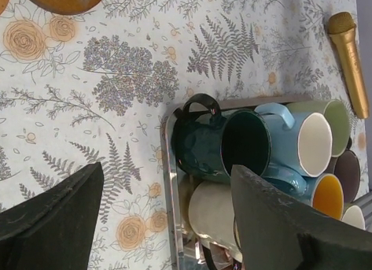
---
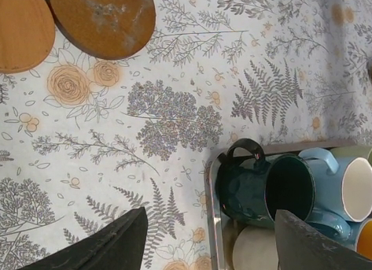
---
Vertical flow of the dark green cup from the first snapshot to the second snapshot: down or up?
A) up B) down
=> B)
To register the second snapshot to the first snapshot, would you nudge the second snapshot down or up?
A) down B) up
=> B)
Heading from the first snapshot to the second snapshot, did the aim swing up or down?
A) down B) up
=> B)
